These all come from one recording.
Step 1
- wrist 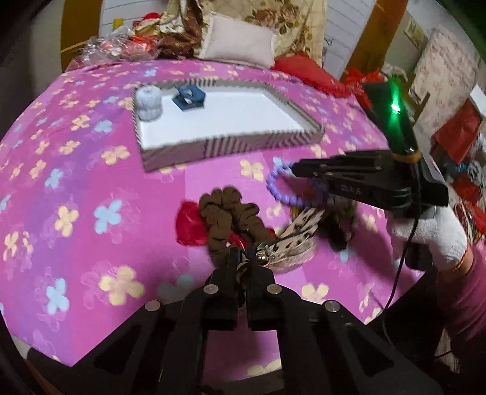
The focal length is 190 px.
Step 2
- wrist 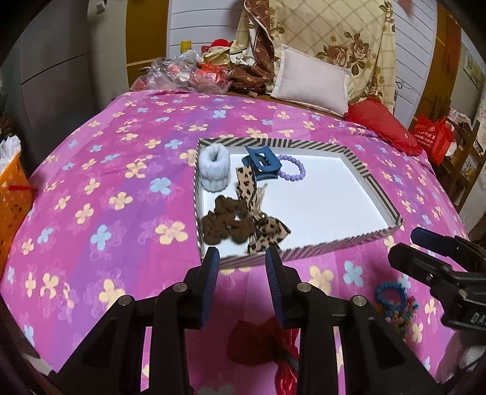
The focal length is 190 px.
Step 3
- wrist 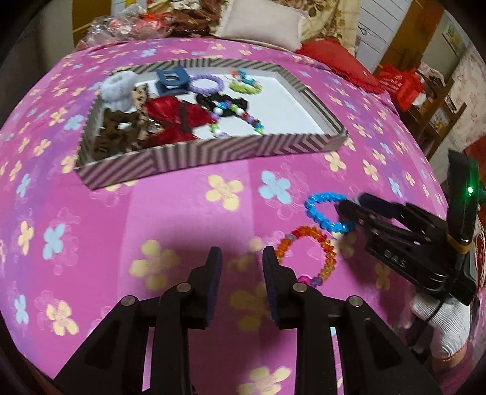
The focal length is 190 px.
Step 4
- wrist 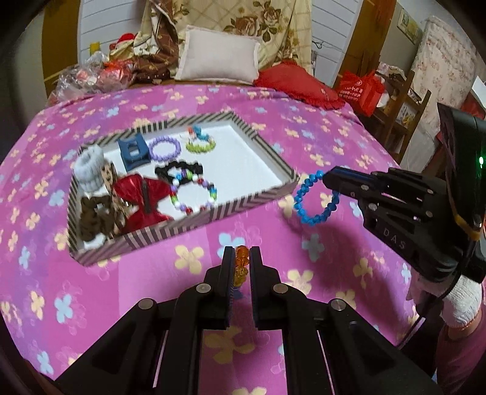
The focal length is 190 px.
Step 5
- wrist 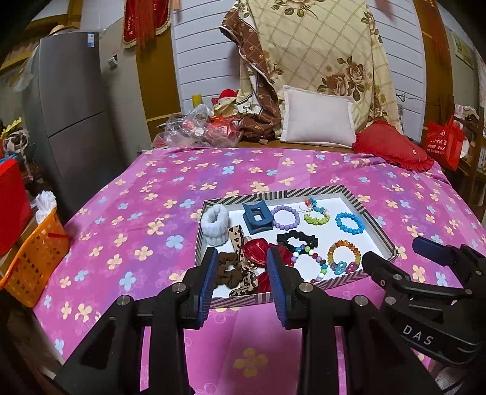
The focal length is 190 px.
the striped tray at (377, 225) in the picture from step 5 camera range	288 millimetres
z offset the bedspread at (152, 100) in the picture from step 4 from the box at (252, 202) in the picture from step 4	200 millimetres
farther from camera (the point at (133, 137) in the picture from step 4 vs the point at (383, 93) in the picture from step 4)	the point at (383, 93) in the picture from step 4
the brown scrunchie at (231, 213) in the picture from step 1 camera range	161 millimetres
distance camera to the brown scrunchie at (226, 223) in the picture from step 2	202 millimetres
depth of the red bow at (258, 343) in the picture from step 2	146 millimetres
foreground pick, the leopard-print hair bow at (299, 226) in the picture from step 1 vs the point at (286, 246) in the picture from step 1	the point at (286, 246) in the picture from step 1
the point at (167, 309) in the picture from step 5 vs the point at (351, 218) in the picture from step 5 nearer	the point at (167, 309) in the picture from step 5
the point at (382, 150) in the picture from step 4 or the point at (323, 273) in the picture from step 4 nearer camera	the point at (323, 273) in the picture from step 4
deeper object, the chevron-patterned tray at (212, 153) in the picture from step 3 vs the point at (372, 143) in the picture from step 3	the point at (372, 143) in the picture from step 3
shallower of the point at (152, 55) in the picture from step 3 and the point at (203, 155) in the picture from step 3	the point at (203, 155) in the picture from step 3
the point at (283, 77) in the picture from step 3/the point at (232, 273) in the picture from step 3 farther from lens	the point at (283, 77) in the picture from step 3
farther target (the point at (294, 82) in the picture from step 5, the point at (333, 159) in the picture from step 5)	the point at (294, 82) in the picture from step 5
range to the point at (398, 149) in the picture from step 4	1065 millimetres
